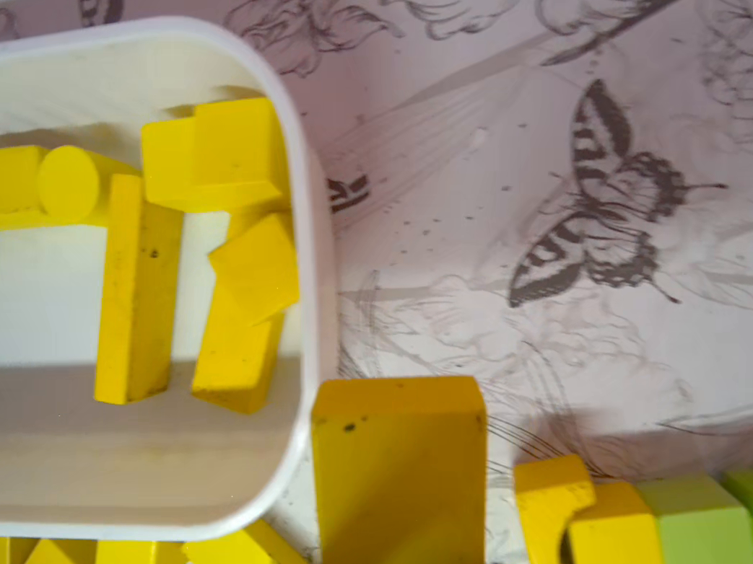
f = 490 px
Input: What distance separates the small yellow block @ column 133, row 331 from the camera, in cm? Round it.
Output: Its depth is about 21 cm.
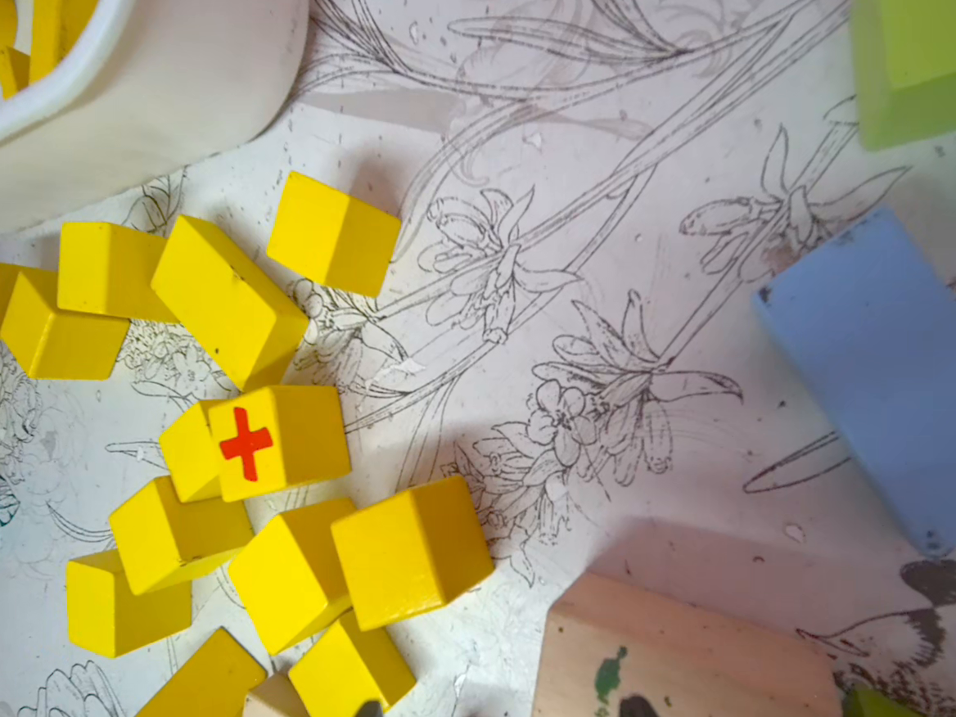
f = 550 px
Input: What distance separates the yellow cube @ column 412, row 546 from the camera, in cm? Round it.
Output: Its depth is about 14 cm.
